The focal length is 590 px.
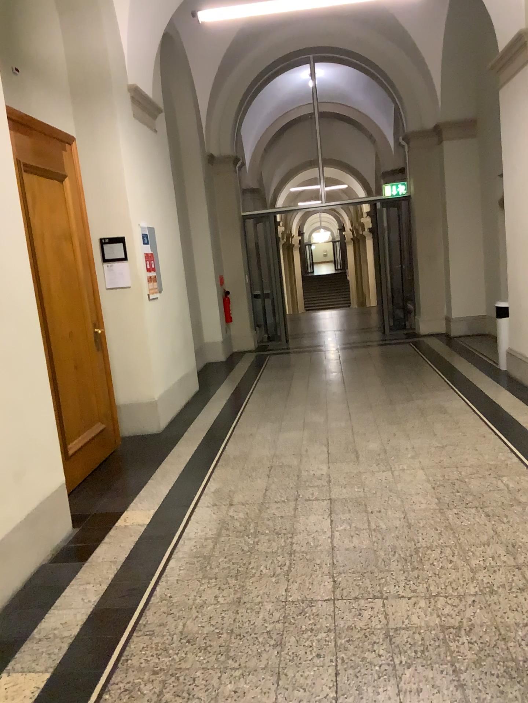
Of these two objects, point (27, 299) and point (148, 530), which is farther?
point (148, 530)

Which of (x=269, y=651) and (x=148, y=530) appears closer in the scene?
(x=269, y=651)

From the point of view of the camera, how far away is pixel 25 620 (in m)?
2.46

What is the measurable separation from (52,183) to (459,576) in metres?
3.47

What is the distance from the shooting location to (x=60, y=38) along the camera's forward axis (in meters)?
4.62

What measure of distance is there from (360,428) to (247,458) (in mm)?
1000

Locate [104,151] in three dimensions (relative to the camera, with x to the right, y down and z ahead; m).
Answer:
(-1.35, -1.65, 5.00)

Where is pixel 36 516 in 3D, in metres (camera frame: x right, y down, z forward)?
(-1.14, 0.87, 2.95)

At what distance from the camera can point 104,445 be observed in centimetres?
449

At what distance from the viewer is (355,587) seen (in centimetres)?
249

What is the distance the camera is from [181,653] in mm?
2184

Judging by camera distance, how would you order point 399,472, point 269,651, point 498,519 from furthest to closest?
point 399,472 → point 498,519 → point 269,651

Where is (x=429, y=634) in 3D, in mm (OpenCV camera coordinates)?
(611, 1070, 2152)

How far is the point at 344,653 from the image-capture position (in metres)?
2.10

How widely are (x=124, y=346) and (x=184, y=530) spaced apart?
2185mm

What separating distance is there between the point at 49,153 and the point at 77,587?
9.18 ft

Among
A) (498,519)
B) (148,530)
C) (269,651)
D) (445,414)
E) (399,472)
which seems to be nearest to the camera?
(269,651)

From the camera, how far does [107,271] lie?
4.88 meters

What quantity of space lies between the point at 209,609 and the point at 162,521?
0.96 m

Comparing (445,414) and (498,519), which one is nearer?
(498,519)

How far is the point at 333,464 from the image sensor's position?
3.97m

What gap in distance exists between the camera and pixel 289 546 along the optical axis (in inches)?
114

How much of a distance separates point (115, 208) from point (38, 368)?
230 centimetres
